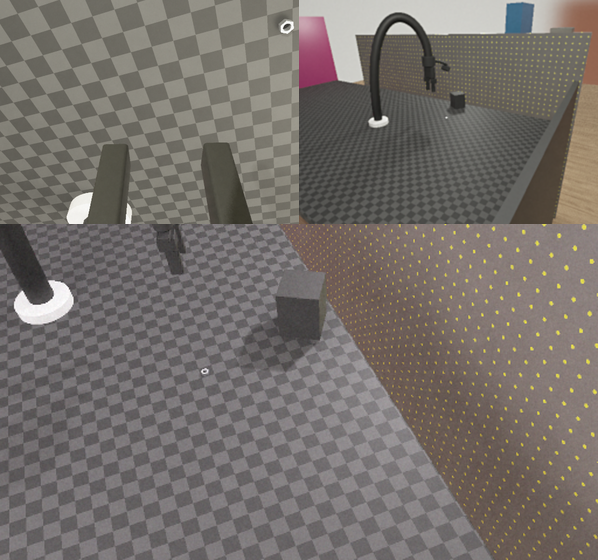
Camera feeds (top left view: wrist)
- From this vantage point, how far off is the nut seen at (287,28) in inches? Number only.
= 8.4
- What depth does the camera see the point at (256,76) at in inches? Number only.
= 9.6
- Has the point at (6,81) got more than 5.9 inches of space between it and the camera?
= Yes.
